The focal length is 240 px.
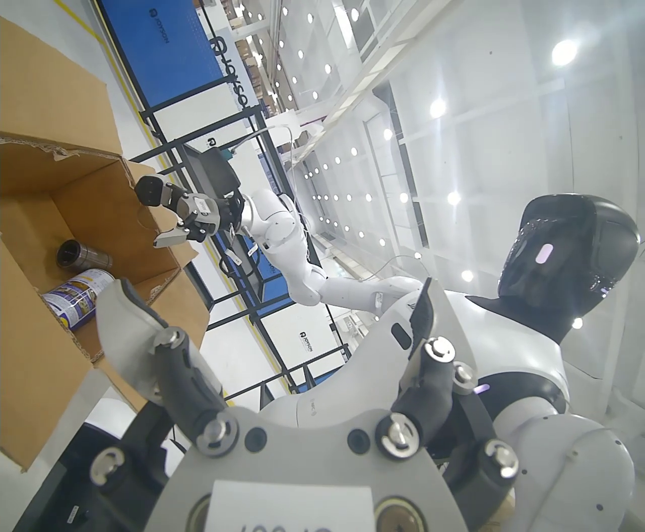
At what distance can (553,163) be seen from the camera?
4.17m

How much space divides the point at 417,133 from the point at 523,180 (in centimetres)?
228.4

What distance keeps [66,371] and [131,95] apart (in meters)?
3.50

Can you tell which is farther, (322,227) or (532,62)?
(322,227)

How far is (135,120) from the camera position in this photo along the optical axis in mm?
2386

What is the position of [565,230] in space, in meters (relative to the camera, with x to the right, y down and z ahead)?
(0.439, -0.068, 0.380)

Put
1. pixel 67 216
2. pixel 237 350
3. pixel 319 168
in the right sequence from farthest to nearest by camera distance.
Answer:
pixel 319 168
pixel 237 350
pixel 67 216

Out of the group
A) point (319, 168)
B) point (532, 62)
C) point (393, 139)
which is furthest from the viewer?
point (319, 168)

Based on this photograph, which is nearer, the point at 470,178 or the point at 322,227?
the point at 470,178

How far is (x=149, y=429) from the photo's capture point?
77mm

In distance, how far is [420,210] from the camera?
580.2 centimetres

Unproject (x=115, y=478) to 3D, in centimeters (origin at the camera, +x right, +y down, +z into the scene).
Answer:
(-5.5, 5.9, 6.2)

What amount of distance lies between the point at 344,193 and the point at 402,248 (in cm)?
237.4

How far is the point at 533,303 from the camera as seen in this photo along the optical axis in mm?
410

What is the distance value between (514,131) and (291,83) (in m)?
5.46

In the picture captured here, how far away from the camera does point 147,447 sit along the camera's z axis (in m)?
0.07

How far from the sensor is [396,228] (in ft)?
21.14

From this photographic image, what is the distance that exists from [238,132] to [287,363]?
3.27 metres

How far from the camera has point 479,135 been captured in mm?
4273

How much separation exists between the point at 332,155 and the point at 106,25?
18.611 ft

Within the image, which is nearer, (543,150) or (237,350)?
(237,350)

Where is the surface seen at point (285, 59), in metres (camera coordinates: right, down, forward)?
(-0.587, -5.642, 6.178)

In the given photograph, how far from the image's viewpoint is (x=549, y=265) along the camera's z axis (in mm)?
392
